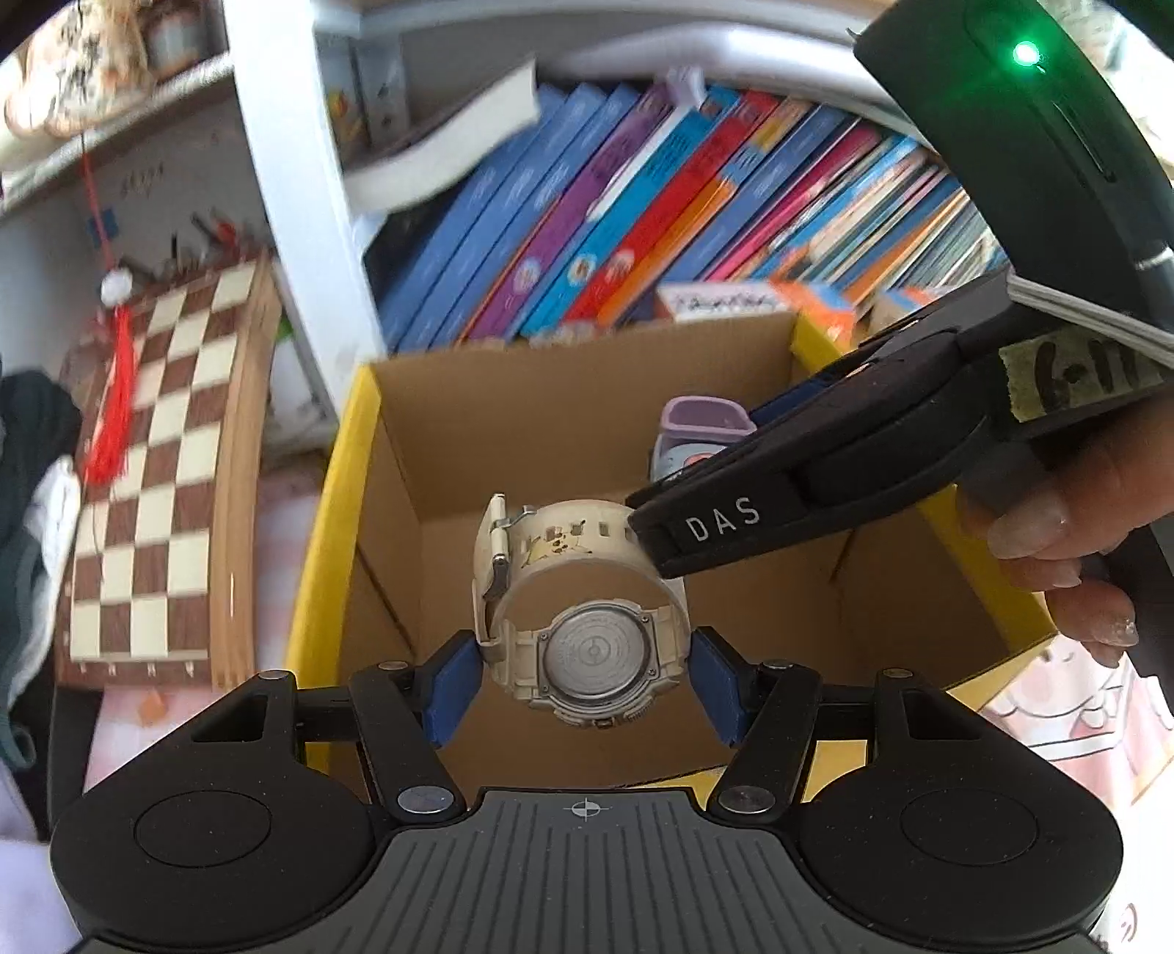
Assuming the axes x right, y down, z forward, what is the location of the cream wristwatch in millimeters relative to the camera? -2, 30, 129
